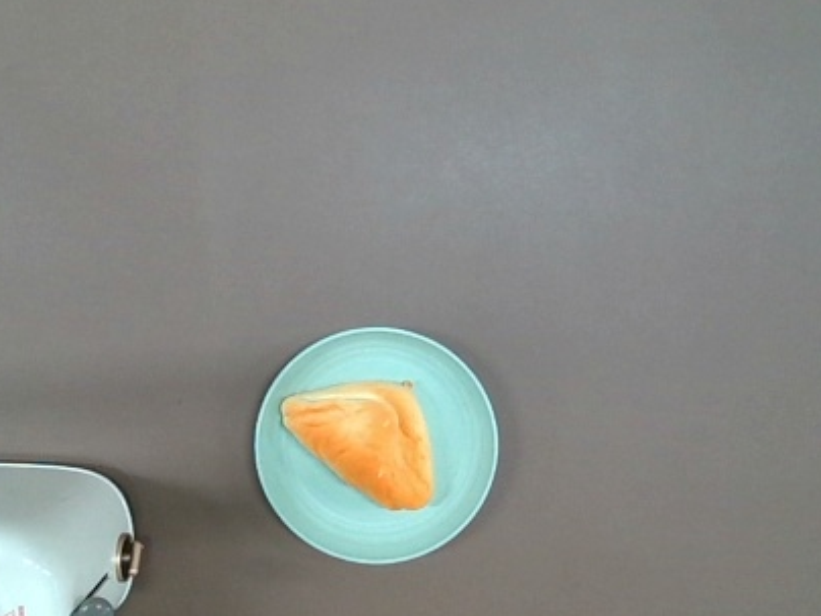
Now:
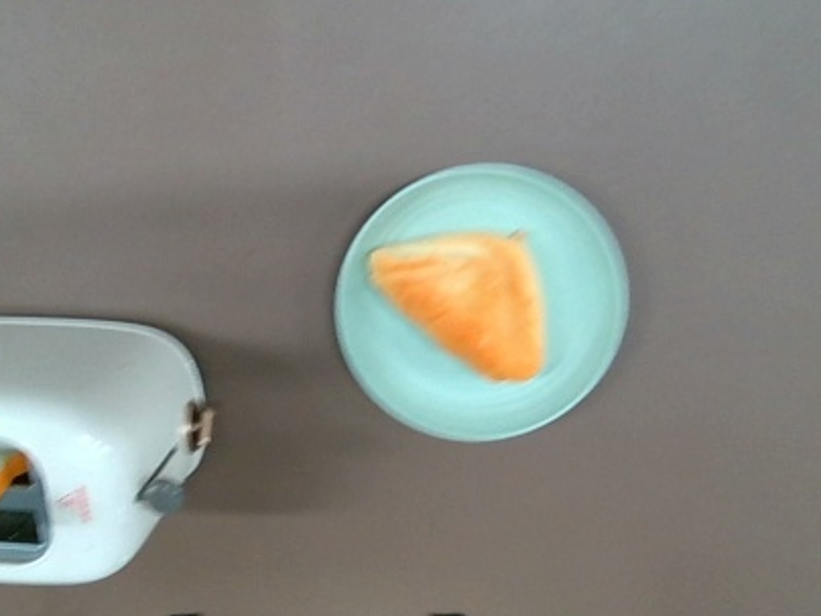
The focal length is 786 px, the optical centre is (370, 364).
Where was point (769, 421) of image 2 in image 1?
[630, 540]
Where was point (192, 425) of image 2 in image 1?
[123, 556]
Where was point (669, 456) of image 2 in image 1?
[549, 574]
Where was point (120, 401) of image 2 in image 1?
[60, 529]
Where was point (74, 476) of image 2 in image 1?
[14, 597]
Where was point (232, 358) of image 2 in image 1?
[162, 497]
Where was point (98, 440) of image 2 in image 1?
[38, 562]
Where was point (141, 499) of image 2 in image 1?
out of view
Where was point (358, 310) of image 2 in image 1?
[273, 449]
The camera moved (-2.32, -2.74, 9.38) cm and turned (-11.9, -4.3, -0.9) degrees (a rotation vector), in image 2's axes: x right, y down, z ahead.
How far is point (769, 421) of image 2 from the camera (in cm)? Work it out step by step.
In image 1: (630, 540)
Lens distortion: small
Corrected for the turn = (630, 540) rotated by (11.9, 4.3, 0.9) degrees = (688, 381)
Disparity in x = 688 − 769 = -81 px
Pixels from centre = 688 − 370 = 318 px
Depth = (focal length × move right − pixels from centre × move ahead) ÷ disparity = (786 × (-2.32) − 318 × 9.38) ÷ (-81) = (-1823.52 − 2982.84) ÷ (-81) = -4806.36 ÷ (-81) = 59.3 cm
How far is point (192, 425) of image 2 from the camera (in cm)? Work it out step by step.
In image 1: (123, 556)
Lens distortion: small
Corrected for the turn = (123, 556) rotated by (11.9, 4.3, 0.9) degrees = (191, 384)
Disparity in y = 384 − 425 = -41 px
Pixels from centre = 384 − 364 = 20 px
Depth = (focal length × move down − pixels from centre × move ahead) ÷ disparity = (786 × (-2.74) − 20 × 9.38) ÷ (-41) = (-2153.64 − 187.6) ÷ (-41) = -2341.24 ÷ (-41) = 57.1 cm
